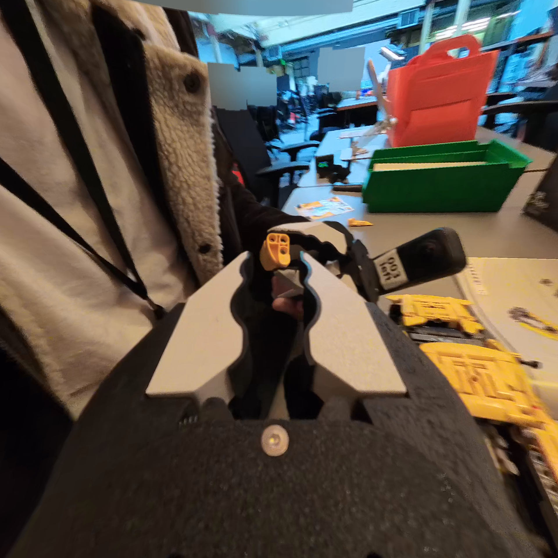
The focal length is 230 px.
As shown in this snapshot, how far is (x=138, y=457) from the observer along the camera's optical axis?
0.154 feet

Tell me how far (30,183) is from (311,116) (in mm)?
5267

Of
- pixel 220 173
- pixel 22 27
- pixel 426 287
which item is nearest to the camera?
pixel 22 27

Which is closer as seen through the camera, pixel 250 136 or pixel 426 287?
pixel 426 287

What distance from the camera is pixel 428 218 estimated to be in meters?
0.525

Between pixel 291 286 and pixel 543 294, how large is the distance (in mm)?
377

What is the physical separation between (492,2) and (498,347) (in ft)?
24.434

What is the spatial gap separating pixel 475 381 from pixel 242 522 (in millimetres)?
220

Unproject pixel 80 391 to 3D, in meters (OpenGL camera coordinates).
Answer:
(-0.159, -0.090, -0.188)

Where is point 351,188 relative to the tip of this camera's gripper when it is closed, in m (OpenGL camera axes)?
(0.222, 0.261, -0.559)

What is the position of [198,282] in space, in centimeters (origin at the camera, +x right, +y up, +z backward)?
(-10.7, -0.4, -31.3)

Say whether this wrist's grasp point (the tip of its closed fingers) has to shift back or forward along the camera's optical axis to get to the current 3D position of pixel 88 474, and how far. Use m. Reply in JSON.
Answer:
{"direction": "back", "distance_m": 0.104}

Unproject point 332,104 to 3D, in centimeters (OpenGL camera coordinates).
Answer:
(73.3, 240.2, -321.7)

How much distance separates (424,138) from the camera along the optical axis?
0.901m

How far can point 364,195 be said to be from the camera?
55.9 cm

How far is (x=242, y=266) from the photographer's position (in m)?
0.117

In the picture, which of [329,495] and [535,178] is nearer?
[329,495]

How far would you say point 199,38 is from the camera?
483.0cm

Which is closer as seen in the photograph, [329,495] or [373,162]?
[329,495]

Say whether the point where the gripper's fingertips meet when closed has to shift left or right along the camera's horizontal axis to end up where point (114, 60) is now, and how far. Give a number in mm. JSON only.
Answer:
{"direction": "left", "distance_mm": 119}

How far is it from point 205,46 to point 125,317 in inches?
273.27

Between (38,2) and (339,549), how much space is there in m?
0.305

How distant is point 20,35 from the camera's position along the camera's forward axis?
14.7 centimetres

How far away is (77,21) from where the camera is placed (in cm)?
15.9

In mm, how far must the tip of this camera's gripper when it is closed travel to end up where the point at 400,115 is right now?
1063

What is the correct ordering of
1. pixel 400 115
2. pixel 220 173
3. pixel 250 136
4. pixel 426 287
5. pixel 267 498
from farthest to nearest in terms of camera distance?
pixel 250 136, pixel 400 115, pixel 426 287, pixel 220 173, pixel 267 498

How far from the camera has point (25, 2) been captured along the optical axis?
14.4 centimetres
